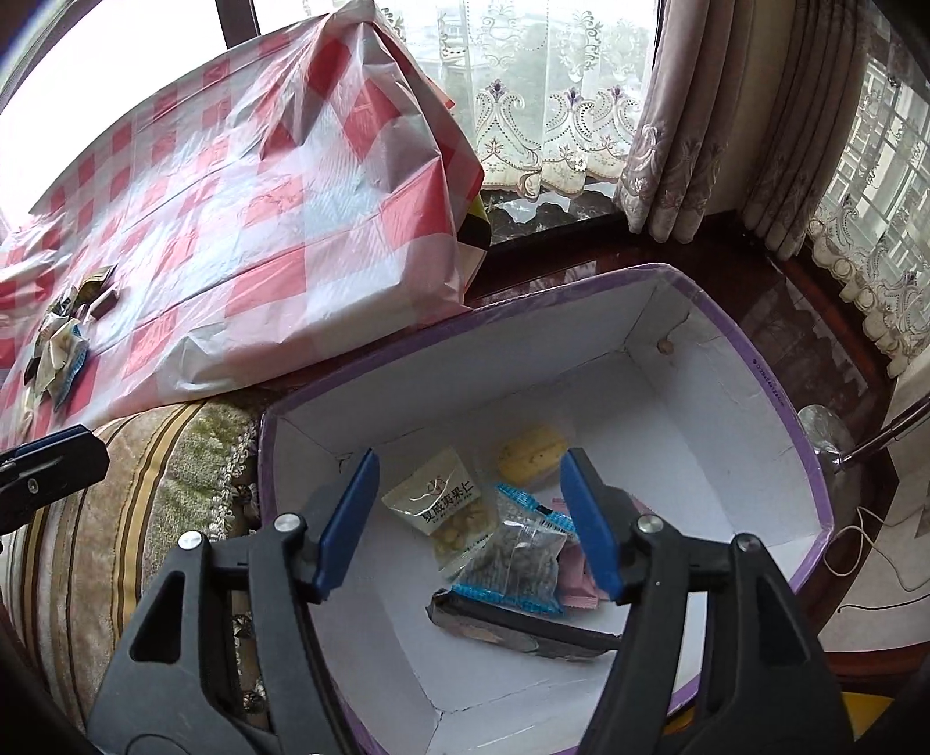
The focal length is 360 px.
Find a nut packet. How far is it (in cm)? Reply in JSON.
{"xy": [442, 506], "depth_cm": 24.9}
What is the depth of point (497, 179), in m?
0.946
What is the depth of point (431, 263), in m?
0.193
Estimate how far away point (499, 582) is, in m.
0.206
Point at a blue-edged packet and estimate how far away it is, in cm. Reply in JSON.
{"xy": [518, 564], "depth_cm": 20.8}
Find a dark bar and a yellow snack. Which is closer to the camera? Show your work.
Dark bar: pixel (523, 625), depth ≈ 18.3 cm
Yellow snack: pixel (532, 456), depth ≈ 26.6 cm
Depths: 18.3 < 26.6
Answer: dark bar
